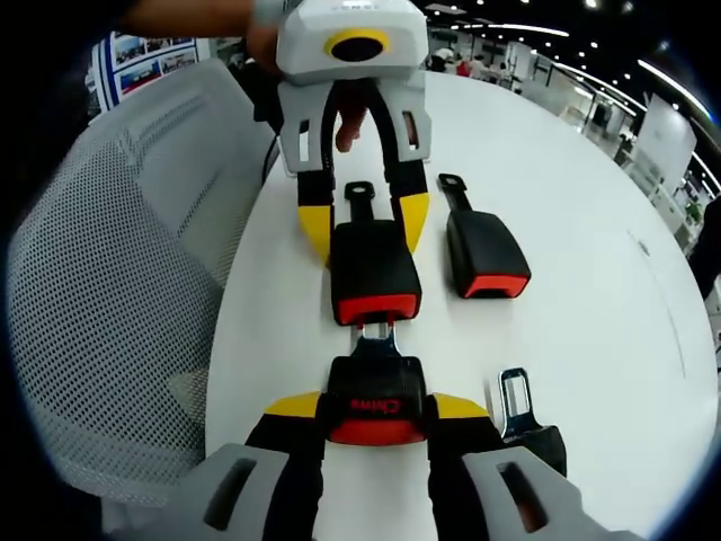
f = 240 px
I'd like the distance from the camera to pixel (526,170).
29.2 cm
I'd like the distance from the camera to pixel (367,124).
35.4 cm
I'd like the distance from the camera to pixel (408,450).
11.2 cm
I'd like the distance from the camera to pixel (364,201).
20.7 cm
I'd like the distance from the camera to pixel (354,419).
9.7 cm
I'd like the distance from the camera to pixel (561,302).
16.4 cm
